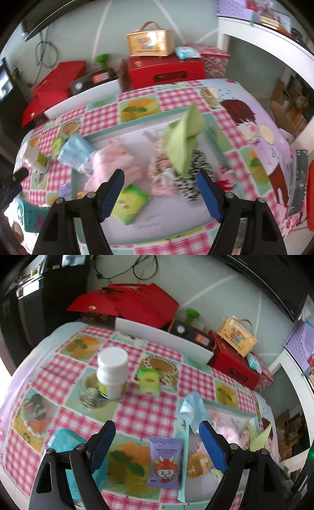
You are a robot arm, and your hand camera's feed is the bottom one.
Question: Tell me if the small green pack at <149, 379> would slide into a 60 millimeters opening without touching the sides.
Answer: Yes.

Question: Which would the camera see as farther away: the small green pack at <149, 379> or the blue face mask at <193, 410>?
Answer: The small green pack.

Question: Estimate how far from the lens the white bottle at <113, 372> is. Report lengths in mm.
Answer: 178 millimeters.

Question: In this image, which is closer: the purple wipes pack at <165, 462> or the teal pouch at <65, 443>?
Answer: The teal pouch.

